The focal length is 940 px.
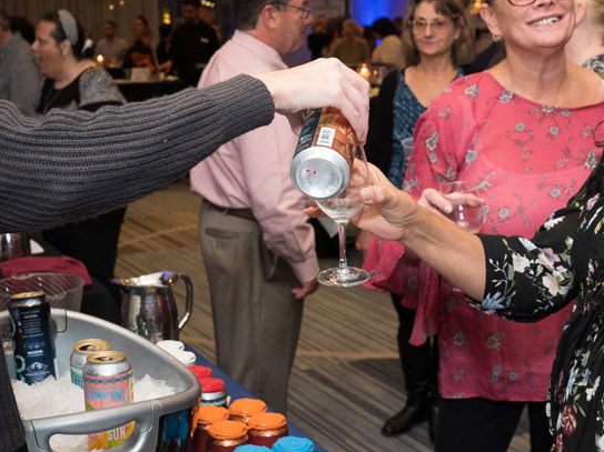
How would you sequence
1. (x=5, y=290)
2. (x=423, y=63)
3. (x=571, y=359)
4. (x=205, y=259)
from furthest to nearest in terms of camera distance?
1. (x=423, y=63)
2. (x=205, y=259)
3. (x=5, y=290)
4. (x=571, y=359)

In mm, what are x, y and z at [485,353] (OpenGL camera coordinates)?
(426, -299, -2230)

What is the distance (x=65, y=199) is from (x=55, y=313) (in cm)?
79

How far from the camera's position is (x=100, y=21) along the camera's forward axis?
17460 mm

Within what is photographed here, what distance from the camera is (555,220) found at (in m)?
1.71

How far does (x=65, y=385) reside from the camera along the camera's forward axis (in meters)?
1.46

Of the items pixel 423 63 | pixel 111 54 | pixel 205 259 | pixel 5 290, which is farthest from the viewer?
pixel 111 54

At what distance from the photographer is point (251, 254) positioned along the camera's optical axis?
10.5 feet

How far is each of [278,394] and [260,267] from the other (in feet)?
1.55

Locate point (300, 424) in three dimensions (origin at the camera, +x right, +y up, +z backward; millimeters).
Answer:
(-7, -809, -3820)

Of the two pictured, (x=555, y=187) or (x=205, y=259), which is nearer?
(x=555, y=187)

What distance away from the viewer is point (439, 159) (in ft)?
7.89

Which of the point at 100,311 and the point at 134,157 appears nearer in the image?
the point at 134,157

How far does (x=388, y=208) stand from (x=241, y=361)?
5.82 ft

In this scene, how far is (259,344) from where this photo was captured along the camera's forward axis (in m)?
3.27

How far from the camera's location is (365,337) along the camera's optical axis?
5.04 m

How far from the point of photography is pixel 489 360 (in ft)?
7.31

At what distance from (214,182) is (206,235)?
0.20m

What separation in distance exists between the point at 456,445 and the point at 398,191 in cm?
91

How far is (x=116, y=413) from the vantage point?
1.16 m

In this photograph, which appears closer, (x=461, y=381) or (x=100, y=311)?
(x=461, y=381)

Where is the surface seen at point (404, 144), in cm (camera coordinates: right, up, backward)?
(42, 33, -392)

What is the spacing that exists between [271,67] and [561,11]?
1.06 meters
